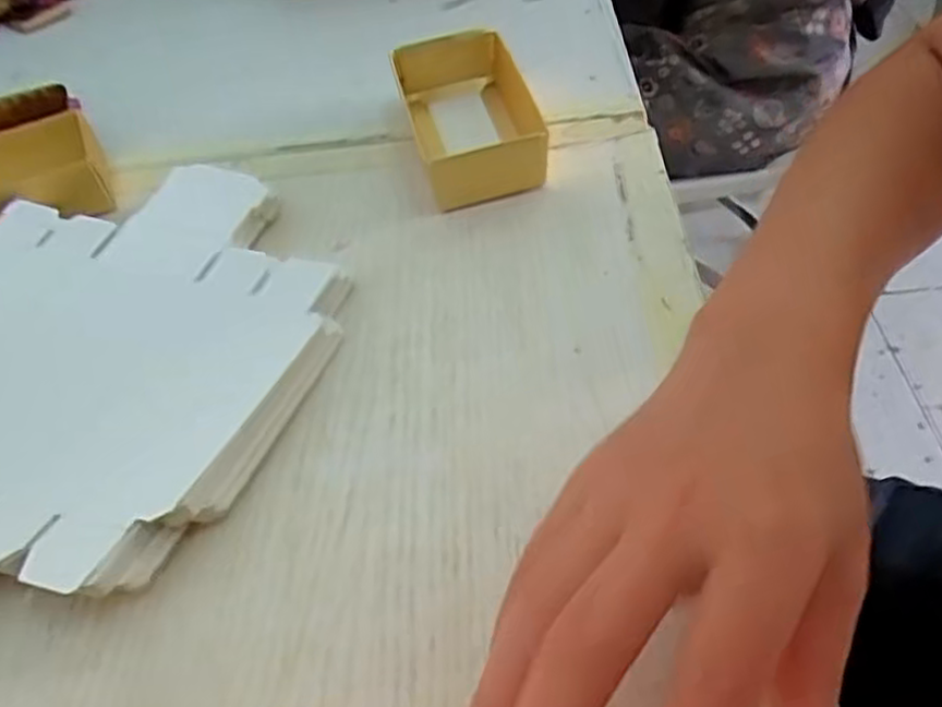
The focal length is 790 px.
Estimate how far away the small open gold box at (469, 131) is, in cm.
42.7
